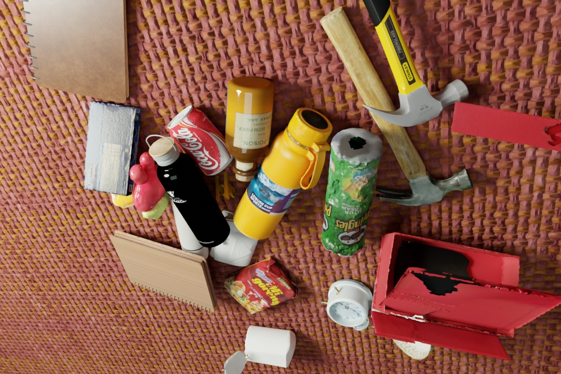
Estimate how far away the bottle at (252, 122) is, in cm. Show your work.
Edge pixels: (251, 76), (245, 181)
Actual span across the line of sight: about 15.9 cm
Span in the image = sqrt((251 - 245)^2 + (181 - 76)^2) = 105 px
Focal length: about 480 px
Distance from the camera = focal length * actual span / span in the image = 480 * 15.9 / 105 = 72.7 cm
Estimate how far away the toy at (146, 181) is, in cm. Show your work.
Edge pixels: (140, 156), (162, 214)
Actual span across the line of sight: about 10.7 cm
Span in the image = sqrt((162 - 140)^2 + (214 - 156)^2) = 62 px
Distance from the camera = focal length * actual span / span in the image = 480 * 10.7 / 62 = 82.8 cm
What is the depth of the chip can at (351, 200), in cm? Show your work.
Edge pixels: (359, 128), (345, 256)
Actual span across the line of sight: about 19.7 cm
Span in the image = sqrt((359 - 345)^2 + (256 - 128)^2) = 129 px
Distance from the camera = focal length * actual span / span in the image = 480 * 19.7 / 129 = 73.3 cm
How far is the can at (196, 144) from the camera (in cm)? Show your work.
Edge pixels: (177, 114), (225, 168)
Actual span across the line of sight: about 11.6 cm
Span in the image = sqrt((225 - 177)^2 + (168 - 114)^2) = 72 px
Distance from the camera = focal length * actual span / span in the image = 480 * 11.6 / 72 = 77.3 cm
